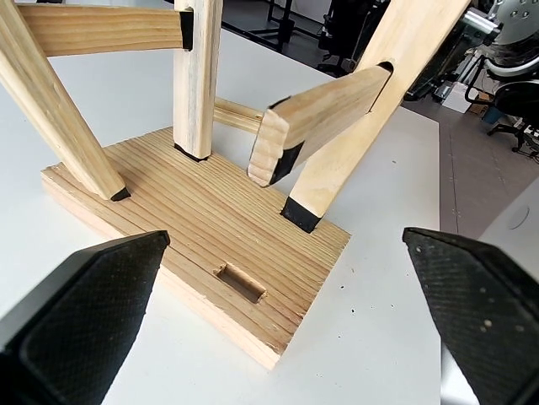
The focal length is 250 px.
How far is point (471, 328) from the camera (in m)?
0.063
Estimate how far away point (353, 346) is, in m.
0.200
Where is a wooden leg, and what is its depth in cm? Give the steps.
Location: (29, 78)
Opposite edges: (29, 119), (68, 95)
Size in the image = √((68 - 29)² + (119 - 95)²) = 46 px
True size ≈ 2.6 cm
Distance from the camera = focal length · true size / size in the image = 250 · 2.6 / 46 = 14.1 cm
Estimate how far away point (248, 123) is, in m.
0.379
